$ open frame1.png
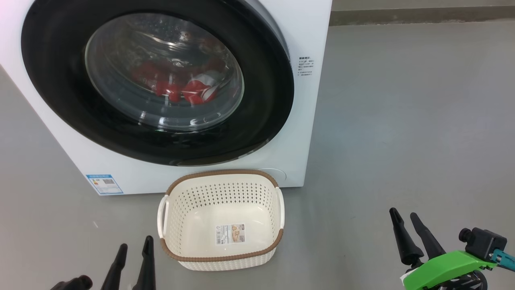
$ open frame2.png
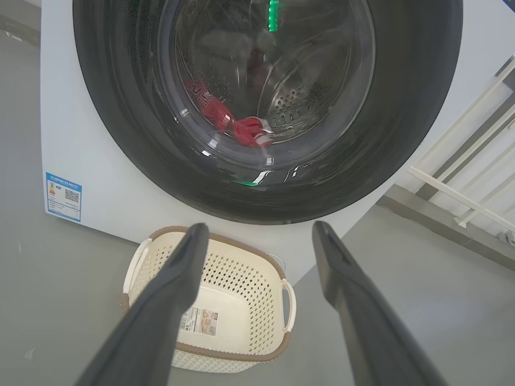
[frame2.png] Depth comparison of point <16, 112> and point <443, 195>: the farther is point <443, 195>.
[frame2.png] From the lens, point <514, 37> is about 32.9 cm away.
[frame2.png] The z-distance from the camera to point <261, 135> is 50.3 cm.
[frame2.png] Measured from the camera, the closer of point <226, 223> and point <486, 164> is point <226, 223>.
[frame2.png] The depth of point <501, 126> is 129.1 cm.
